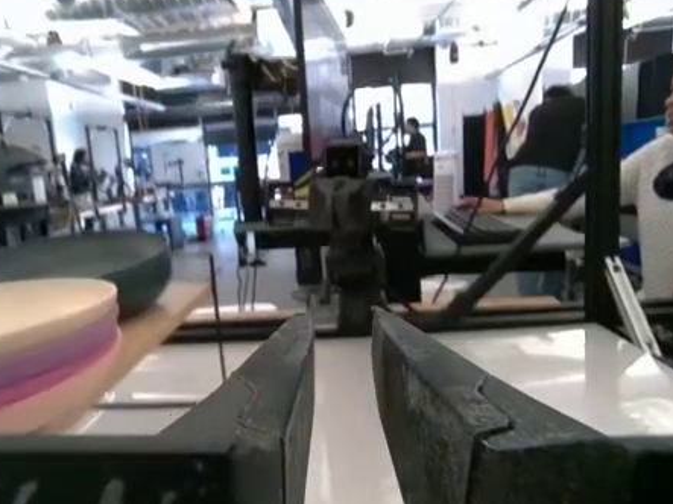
What's the camera's distance to point (x=351, y=445)?
A) 46.4 centimetres
B) 79.4 centimetres
C) 27.1 centimetres
D) 135.9 centimetres
A)
Who is nearer to the camera, point (x=202, y=25) or point (x=104, y=327)?
A) point (x=104, y=327)
B) point (x=202, y=25)
A)
If I drew a straight line from point (x=104, y=327) to point (x=351, y=445), how long would it be?
A) 14.3 centimetres
B) 20.2 centimetres
C) 28.7 centimetres
D) 10.1 centimetres
C)
Please tell me the depth of point (x=459, y=103) as seen from the camera.
A) 344.9 centimetres
B) 497.0 centimetres
B)
